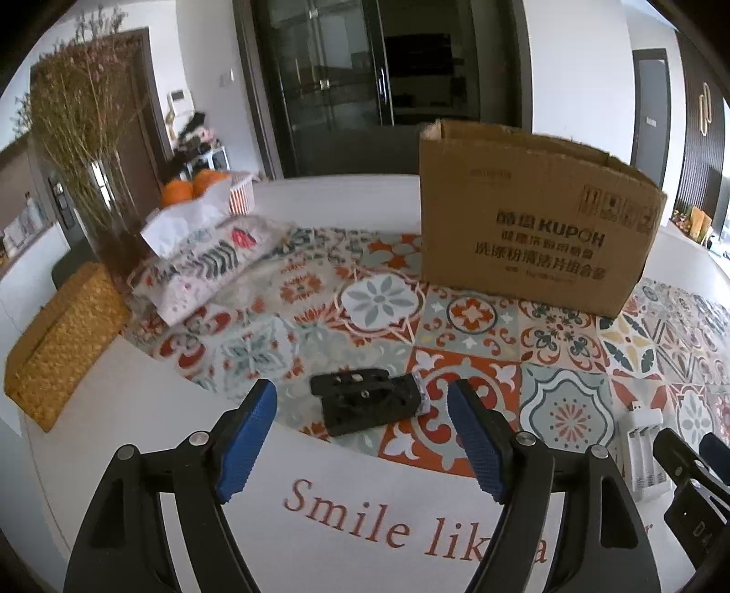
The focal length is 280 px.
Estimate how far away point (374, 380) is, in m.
0.164
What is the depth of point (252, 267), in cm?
36.2
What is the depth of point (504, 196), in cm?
19.0
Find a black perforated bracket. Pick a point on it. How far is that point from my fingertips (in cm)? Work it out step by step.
Where the fingertips would meet: pixel (361, 383), depth: about 13.1 cm
Black perforated bracket: pixel (367, 405), depth: about 16.6 cm
Ahead = object depth - fingertip depth = 16.6 - 13.1 = 3.5 cm
Right of the fingertips: about 0.4 cm
Down from the fingertips: about 2.4 cm
Straight-line distance = sqrt(ahead^2 + right^2 + down^2) = sqrt(3.5^2 + 0.4^2 + 2.4^2) = 4.3 cm
